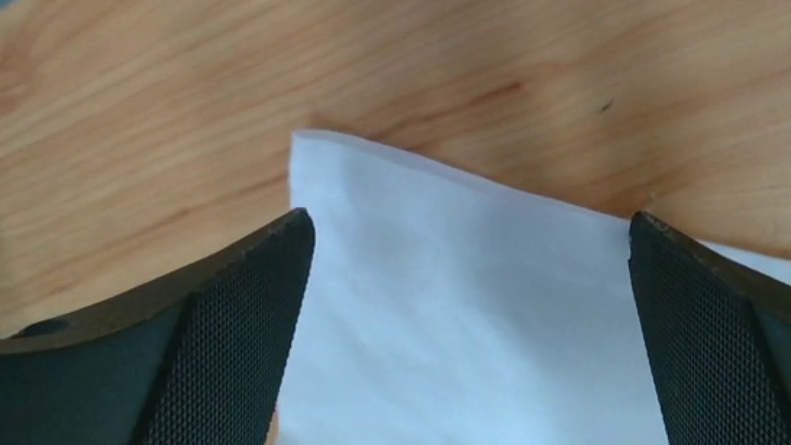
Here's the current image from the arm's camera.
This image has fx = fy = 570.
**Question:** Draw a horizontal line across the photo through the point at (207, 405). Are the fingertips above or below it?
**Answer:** Above.

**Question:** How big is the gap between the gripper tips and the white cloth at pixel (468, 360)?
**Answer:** 5.1 centimeters.

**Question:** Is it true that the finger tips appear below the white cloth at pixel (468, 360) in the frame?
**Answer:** No.

